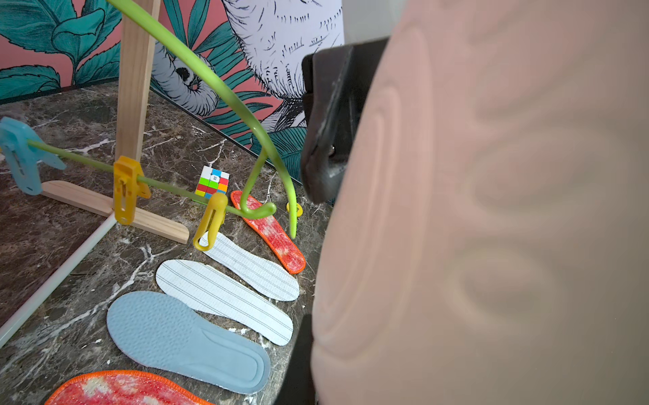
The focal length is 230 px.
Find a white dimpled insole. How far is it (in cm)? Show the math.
Location: (190, 280)
Opposite edges: (161, 264), (290, 338)
Size in the image = sqrt((290 - 161)^2 + (338 - 264)^2) = 149 px
True size: about 25.4 cm
Depth = focal length * true size / size in the image = 230 * 25.4 / 149 = 39.2 cm
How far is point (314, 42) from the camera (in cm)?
58.8
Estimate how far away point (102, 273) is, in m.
0.337
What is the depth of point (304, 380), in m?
0.062
